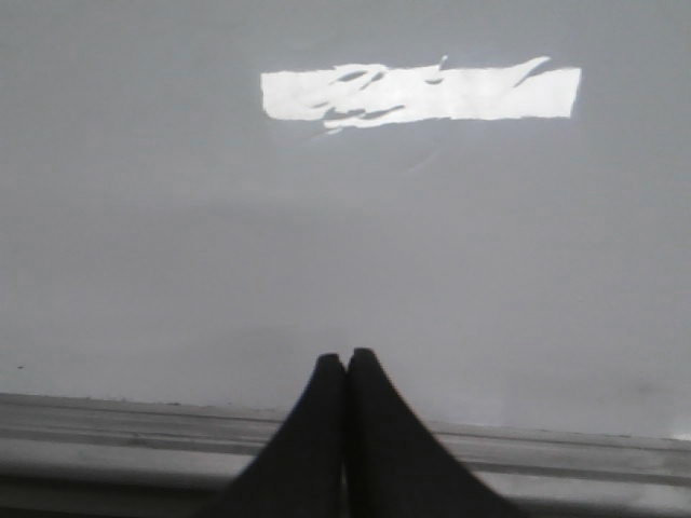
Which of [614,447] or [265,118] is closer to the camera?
[614,447]

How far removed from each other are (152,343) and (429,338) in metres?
0.084

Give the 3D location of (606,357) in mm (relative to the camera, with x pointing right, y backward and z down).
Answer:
(78, -163, 34)

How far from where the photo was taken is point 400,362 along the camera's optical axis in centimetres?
16.3

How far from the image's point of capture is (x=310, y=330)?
16.2 centimetres

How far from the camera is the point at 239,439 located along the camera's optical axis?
0.484ft

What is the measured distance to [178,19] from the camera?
0.172 metres

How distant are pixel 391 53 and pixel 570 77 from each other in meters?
0.059

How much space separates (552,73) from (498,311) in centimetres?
7.9

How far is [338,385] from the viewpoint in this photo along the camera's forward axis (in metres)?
0.097

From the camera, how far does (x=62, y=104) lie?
16.7cm

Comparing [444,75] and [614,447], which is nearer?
[614,447]

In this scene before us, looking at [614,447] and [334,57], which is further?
[334,57]

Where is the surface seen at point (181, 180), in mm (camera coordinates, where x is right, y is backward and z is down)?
(-53, -166, -21)

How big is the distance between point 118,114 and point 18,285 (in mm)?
60

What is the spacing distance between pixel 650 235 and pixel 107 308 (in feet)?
0.558

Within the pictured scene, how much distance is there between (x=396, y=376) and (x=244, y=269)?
2.25 inches

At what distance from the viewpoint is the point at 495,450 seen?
0.483ft

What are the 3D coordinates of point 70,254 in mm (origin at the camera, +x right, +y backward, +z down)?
(-86, -164, 2)

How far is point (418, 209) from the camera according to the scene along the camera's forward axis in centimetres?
16.8

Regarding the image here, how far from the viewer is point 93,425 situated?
0.147 meters
